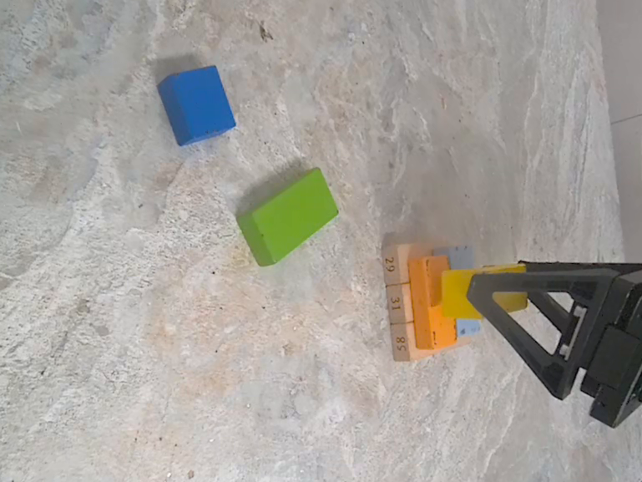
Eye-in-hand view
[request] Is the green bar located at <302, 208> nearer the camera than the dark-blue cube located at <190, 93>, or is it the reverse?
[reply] dark-blue cube
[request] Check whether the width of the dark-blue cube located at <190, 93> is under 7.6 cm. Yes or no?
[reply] yes
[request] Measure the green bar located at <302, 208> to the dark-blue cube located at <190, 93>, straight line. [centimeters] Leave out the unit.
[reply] 8.5
